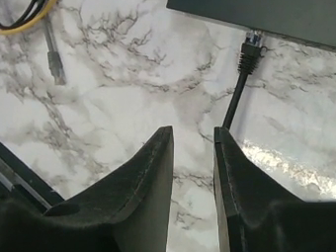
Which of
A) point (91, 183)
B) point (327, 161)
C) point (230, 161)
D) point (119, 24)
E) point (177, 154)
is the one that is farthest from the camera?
point (91, 183)

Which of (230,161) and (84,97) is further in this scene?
(84,97)

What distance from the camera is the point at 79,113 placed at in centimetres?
44.6

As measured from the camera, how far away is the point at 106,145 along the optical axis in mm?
418

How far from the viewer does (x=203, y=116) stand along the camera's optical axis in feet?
1.09

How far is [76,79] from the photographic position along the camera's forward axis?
0.45 m

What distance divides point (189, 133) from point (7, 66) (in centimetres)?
33.0

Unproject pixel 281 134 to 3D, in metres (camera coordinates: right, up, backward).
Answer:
(0.085, -0.007, -0.286)

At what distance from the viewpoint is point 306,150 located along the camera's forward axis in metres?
0.27

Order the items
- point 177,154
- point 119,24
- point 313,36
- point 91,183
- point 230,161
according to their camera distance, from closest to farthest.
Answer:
point 230,161
point 313,36
point 177,154
point 119,24
point 91,183

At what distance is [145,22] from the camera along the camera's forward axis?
1.230ft

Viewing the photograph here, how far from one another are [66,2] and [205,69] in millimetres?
222

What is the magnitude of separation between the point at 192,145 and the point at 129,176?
0.24 metres

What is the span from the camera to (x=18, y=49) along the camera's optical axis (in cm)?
53.2

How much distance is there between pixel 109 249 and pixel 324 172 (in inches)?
9.16

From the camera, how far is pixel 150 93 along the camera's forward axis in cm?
37.3

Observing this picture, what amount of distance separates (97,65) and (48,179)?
0.16 metres

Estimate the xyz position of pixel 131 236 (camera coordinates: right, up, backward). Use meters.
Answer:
(-0.007, -0.022, -0.083)

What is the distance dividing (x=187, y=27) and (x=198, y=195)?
0.15 meters

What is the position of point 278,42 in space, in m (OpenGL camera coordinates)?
(0.083, 0.063, -0.284)

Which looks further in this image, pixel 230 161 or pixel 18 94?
pixel 18 94

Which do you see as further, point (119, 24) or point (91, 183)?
point (91, 183)

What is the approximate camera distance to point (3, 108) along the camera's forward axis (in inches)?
22.04
